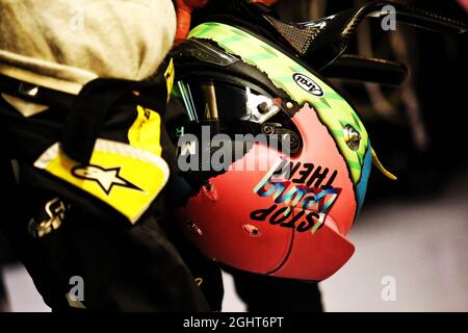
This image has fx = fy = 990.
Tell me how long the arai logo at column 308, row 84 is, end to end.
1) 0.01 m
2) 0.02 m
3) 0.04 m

3) 0.04 m

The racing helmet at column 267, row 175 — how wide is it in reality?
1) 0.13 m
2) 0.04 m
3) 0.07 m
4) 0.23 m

4) 0.23 m

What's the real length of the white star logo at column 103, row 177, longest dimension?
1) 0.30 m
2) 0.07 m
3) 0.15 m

2) 0.07 m

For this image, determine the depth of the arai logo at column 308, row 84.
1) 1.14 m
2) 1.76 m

1) 1.14 m

